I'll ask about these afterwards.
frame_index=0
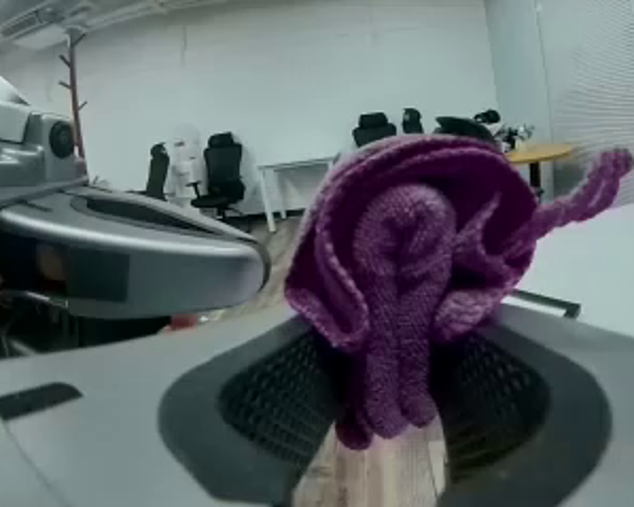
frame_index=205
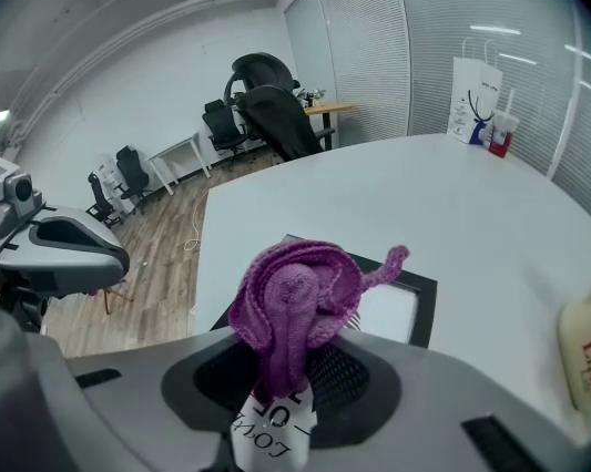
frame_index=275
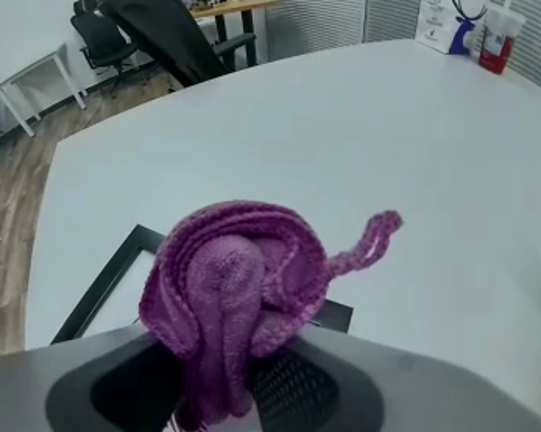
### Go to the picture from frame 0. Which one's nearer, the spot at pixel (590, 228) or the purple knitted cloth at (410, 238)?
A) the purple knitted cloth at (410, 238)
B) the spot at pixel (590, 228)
A

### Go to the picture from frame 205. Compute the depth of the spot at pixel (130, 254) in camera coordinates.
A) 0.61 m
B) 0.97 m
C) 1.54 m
C

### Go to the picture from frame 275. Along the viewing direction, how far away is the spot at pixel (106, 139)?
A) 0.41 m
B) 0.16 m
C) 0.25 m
C

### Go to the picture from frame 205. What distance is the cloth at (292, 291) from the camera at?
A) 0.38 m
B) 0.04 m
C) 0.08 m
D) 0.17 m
C

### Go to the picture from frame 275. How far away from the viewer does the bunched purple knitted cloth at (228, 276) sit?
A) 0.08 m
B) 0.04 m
A

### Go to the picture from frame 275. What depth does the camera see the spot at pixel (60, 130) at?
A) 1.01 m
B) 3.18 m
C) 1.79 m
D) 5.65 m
C

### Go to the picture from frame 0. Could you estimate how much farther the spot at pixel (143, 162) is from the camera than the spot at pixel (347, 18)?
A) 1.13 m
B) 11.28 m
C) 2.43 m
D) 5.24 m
A

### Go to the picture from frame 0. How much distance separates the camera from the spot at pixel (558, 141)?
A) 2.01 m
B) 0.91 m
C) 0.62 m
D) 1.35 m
A

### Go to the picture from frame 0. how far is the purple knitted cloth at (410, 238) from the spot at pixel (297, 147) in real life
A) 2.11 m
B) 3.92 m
B

